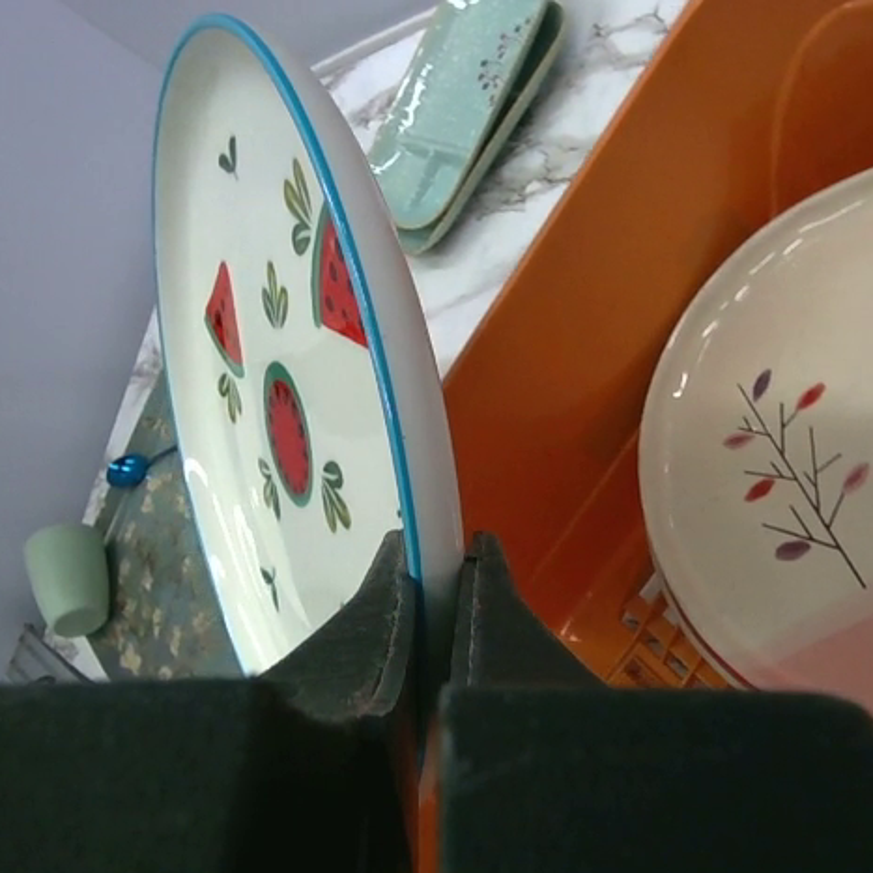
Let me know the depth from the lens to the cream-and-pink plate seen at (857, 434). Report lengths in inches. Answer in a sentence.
The cream-and-pink plate seen at (857, 434) appears at a camera distance of 10.3 in.
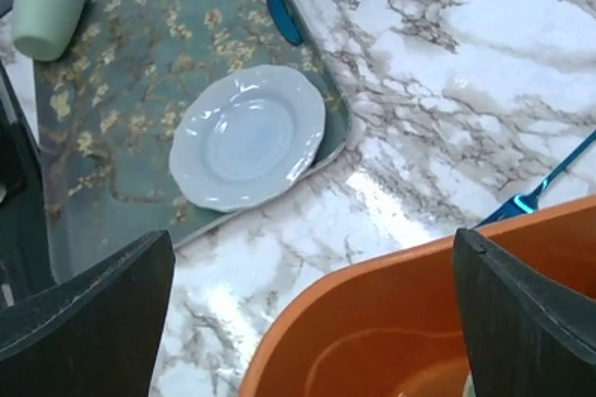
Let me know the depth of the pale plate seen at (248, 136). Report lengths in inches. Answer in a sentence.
The pale plate seen at (248, 136) appears at a camera distance of 21.0 in.
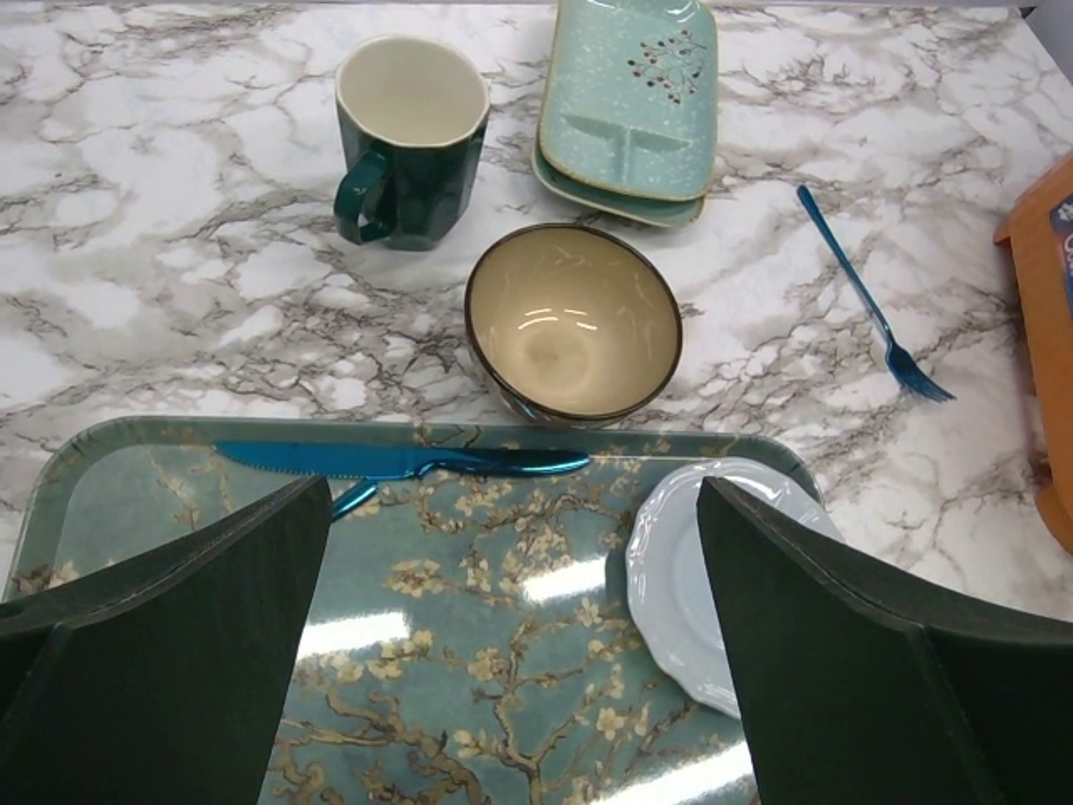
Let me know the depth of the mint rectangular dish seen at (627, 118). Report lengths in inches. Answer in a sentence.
The mint rectangular dish seen at (627, 118) appears at a camera distance of 20.1 in.
